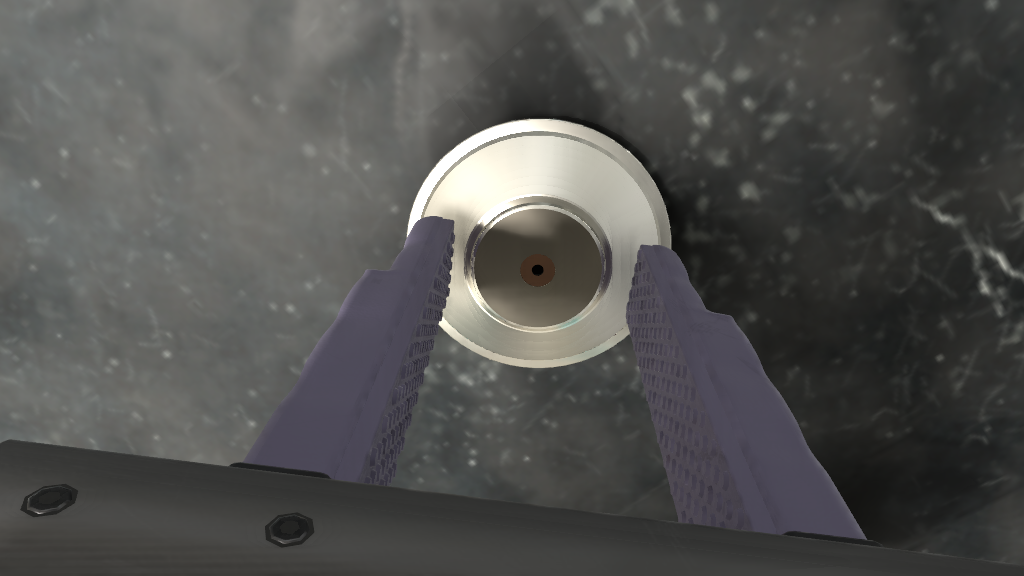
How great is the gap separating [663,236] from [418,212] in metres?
0.077

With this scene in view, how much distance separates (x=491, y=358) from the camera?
0.237 meters

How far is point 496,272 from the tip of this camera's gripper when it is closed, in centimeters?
1.4

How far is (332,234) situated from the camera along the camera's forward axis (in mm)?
230

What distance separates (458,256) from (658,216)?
0.205 ft

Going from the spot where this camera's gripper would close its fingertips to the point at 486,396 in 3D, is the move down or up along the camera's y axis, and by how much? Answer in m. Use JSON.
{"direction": "down", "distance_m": 0.045}

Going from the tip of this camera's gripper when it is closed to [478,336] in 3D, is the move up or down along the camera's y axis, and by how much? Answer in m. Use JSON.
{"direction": "down", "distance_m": 0.022}

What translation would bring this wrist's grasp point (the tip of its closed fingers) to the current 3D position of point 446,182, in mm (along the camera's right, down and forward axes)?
(-29, -26, 3)

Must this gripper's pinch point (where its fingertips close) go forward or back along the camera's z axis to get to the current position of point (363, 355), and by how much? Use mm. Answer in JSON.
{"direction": "back", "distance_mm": 84}

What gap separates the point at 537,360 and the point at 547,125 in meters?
0.078

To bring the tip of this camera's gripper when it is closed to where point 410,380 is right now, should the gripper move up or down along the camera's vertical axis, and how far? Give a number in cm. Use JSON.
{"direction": "down", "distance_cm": 2.4}

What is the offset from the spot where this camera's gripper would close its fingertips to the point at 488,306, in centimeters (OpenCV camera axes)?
(-1.6, 1.1, 0.6)

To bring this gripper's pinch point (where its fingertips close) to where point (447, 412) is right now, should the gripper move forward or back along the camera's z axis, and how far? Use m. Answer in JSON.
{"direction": "forward", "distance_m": 0.048}

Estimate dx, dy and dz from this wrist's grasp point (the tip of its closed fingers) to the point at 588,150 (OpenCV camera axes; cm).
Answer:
(1.4, -3.5, -0.3)

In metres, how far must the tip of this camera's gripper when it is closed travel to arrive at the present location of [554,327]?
0.021

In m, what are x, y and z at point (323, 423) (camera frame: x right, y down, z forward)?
(-0.028, 0.020, 0.104)

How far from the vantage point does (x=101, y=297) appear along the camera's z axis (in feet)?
0.796

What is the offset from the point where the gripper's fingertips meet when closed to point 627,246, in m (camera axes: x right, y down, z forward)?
(0.026, -0.007, 0.003)

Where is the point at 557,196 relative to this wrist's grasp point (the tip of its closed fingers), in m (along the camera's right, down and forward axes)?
(0.004, -0.021, -0.006)

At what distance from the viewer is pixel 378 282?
0.505ft
